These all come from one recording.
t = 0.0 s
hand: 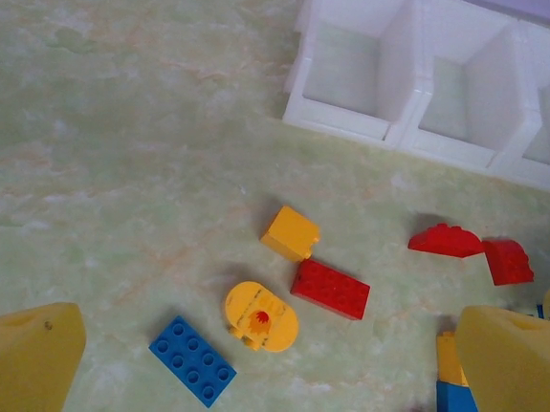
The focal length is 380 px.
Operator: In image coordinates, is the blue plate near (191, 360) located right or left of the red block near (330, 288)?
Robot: left
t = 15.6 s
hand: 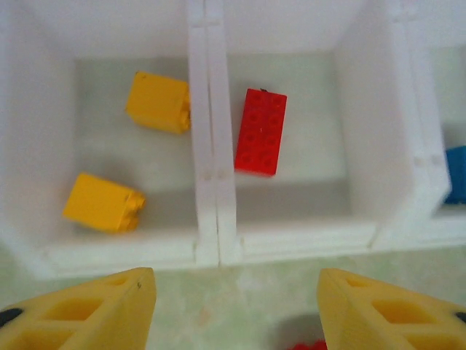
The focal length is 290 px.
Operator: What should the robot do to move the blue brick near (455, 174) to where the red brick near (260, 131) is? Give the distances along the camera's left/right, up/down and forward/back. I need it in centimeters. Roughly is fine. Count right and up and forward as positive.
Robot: -15, +3, +0
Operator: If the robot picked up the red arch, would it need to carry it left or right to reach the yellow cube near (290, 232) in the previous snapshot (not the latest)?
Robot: left
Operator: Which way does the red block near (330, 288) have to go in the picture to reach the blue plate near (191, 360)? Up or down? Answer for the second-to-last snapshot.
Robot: down
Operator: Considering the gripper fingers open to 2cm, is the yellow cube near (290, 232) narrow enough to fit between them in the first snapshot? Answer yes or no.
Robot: no
